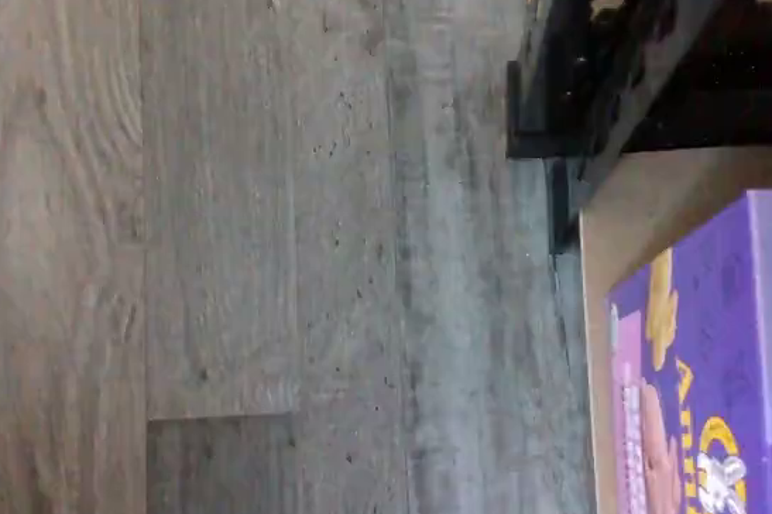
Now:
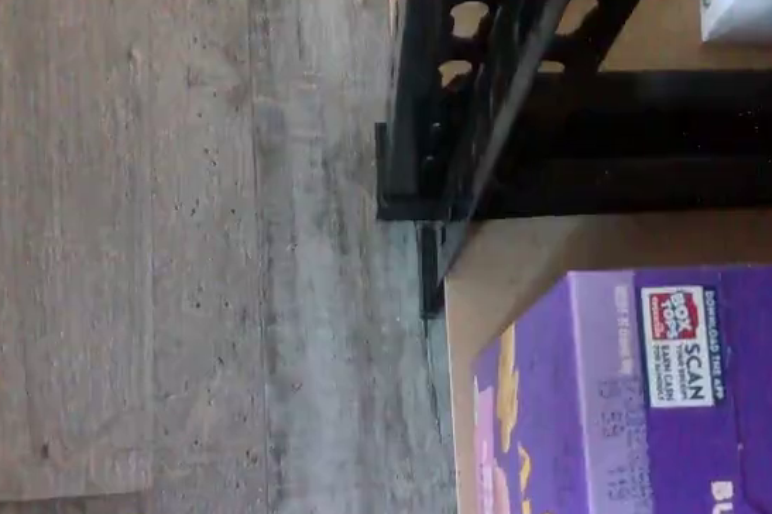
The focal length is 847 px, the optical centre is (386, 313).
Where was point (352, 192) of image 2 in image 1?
[482, 131]
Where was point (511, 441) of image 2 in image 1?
[667, 358]
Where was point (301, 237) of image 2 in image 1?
[433, 176]
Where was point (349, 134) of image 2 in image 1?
[479, 74]
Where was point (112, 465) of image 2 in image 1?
[263, 389]
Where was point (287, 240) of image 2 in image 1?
[420, 179]
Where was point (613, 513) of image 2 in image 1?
out of view
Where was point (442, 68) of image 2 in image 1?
[594, 3]
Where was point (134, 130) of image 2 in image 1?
[275, 76]
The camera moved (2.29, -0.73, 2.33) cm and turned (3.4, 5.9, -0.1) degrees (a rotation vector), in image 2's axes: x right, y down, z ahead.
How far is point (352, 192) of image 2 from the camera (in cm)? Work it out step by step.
In image 1: (482, 131)
Lens distortion: small
Without the rotation = (482, 131) rotated by (-3.4, -5.9, 0.1) degrees = (394, 184)
Disparity in x = 394 − 352 = 42 px
Pixels from centre = 394 − 386 = 8 px
Depth = (focal length × move right − pixels from centre × move ahead) / disparity = (847 × 2.29 − 8 × 2.33) / 42 = (1939.63 − 18.64) / 42 = 1920.99 / 42 = 45.7 cm
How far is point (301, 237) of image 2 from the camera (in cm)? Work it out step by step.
In image 1: (433, 176)
Lens distortion: small
Without the rotation = (433, 176) rotated by (-3.4, -5.9, 0.1) degrees = (346, 227)
Disparity in x = 346 − 301 = 45 px
Pixels from centre = 346 − 386 = -40 px
Depth = (focal length × move right − pixels from centre × move ahead) / disparity = (847 × 2.29 − (-40) × 2.33) / 45 = (1939.63 − (-93.2)) / 45 = 2032.83 / 45 = 45.2 cm
